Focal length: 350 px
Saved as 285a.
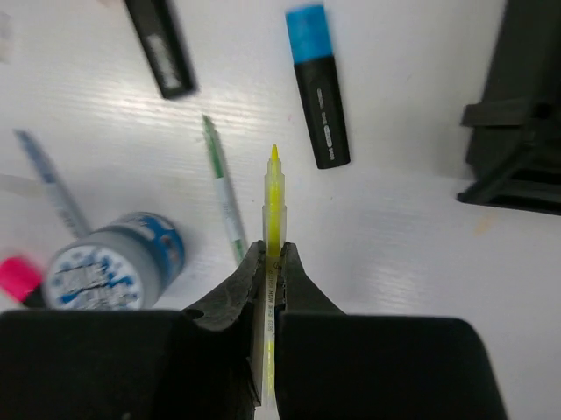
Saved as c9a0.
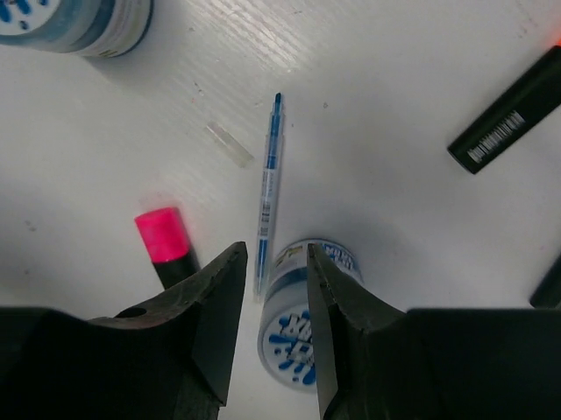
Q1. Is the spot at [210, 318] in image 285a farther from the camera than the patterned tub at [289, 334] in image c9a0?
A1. no

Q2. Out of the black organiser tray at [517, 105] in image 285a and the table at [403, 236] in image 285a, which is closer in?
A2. the black organiser tray

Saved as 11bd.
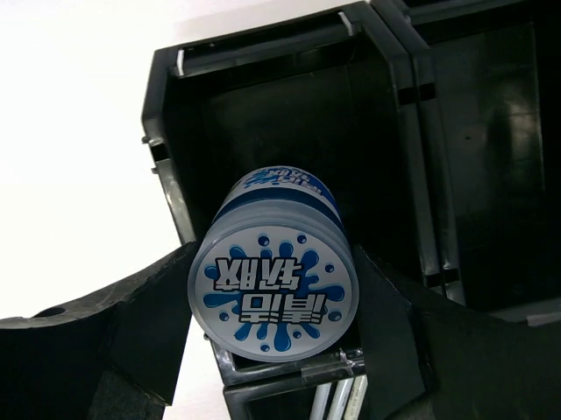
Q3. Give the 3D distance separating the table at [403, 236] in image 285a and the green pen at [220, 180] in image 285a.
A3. 0.14m

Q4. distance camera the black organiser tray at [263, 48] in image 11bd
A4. 0.18m

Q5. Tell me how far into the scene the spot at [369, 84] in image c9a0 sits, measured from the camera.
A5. 0.20m

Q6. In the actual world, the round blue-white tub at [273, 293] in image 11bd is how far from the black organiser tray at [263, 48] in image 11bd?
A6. 0.13m

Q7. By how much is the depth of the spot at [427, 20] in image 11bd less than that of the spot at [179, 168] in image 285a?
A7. 0.08m

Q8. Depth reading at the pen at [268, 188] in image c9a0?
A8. 0.22m

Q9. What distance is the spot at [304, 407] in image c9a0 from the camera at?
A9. 0.29m

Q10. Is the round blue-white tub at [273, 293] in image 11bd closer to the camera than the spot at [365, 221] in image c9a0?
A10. yes

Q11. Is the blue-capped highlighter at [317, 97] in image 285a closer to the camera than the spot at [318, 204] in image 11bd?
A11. no

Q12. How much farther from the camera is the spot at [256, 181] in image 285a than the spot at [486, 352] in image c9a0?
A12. 0.22m

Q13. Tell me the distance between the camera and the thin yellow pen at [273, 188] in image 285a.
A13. 0.13m

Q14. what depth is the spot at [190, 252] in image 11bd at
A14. 0.13m

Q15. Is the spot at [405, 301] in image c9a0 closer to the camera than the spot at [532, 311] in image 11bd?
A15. no

